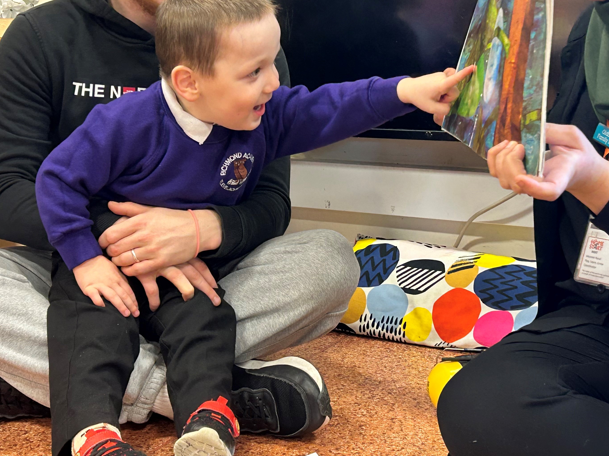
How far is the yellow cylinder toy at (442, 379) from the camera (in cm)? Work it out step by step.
Edges: (460, 362), (432, 404)
True span ≈ 9.7 cm
Apparent span = sqrt((460 - 432)^2 + (404 - 362)^2) = 50 px
Focal length ≈ 800 px
Distance = focal length * true span / apparent span = 800 * 9.7 / 50 = 155.2 cm
